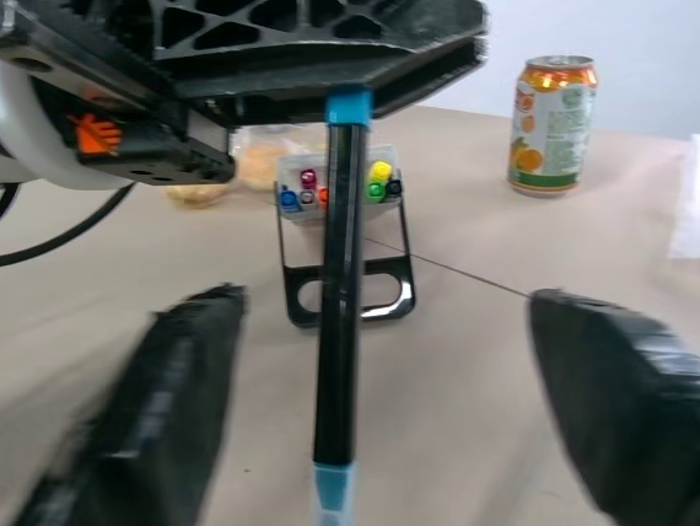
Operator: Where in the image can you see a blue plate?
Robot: Not found.
Operator: How far is the pen holder from me, looking through this camera in inches? Roughly is fine. Don't use digits.
Robot: Eleven inches.
